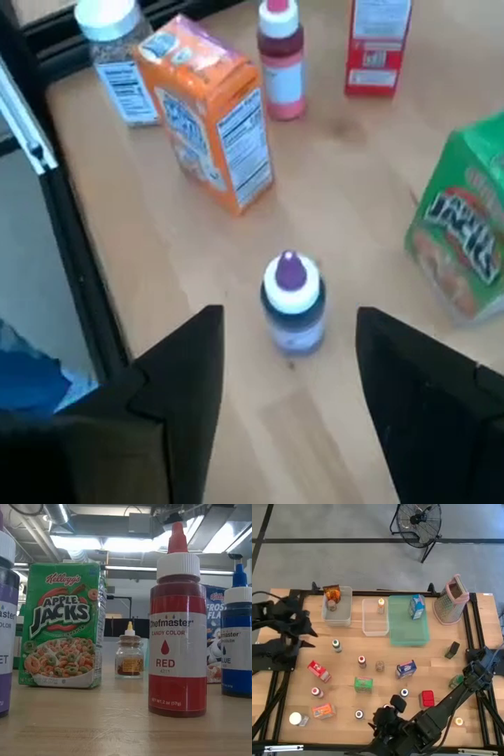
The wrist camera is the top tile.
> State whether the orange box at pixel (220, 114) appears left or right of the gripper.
left
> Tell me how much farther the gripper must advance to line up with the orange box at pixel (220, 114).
~6.8 in
